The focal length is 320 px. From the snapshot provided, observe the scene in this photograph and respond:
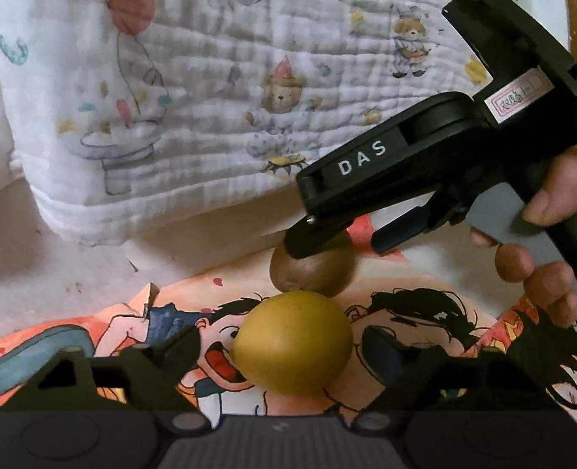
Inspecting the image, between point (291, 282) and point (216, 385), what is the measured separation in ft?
0.278

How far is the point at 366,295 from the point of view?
22.6cm

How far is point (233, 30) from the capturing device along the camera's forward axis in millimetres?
140

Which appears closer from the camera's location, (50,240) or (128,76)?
(128,76)

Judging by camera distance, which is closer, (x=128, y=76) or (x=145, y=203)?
(x=128, y=76)

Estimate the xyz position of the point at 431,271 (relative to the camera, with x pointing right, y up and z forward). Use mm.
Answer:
(120, -30, 244)

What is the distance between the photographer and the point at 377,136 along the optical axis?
11.7 cm

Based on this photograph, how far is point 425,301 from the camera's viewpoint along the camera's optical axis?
0.705 ft

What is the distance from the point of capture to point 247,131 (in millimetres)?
166

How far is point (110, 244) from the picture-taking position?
0.393ft

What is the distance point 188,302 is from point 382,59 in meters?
0.232

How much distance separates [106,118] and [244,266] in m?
0.167

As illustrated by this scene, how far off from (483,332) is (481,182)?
114mm

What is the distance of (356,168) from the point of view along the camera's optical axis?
0.122m

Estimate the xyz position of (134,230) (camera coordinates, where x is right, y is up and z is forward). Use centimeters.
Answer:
(-6.6, 0.2, 12.4)

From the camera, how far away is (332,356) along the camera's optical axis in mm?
146

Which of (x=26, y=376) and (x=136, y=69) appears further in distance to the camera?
(x=26, y=376)

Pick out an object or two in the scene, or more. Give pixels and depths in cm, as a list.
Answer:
- white quilted baby blanket (236, 86): 15.3 cm
- cartoon-printed mat (427, 312): 20.6 cm
- yellow round fruit (293, 341): 14.3 cm
- brown kiwi (312, 267): 20.6 cm
